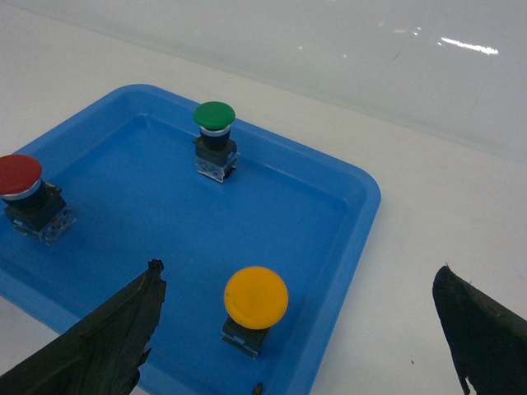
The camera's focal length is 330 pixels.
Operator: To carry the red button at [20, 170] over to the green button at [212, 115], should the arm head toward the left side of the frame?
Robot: no
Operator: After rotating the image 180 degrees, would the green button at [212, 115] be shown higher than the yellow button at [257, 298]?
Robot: no
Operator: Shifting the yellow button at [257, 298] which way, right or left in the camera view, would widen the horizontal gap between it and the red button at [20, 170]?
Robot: right
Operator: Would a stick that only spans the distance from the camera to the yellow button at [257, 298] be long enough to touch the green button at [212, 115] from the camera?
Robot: no
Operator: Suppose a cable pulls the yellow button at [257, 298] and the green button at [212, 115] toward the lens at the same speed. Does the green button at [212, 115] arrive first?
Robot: no
